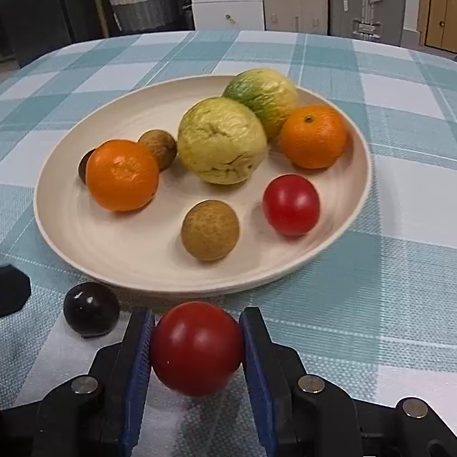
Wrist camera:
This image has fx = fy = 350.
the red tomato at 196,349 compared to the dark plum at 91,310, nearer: red tomato
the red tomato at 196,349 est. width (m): 0.029
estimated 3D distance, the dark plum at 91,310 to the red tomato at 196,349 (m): 0.062
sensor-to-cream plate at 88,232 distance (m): 0.194
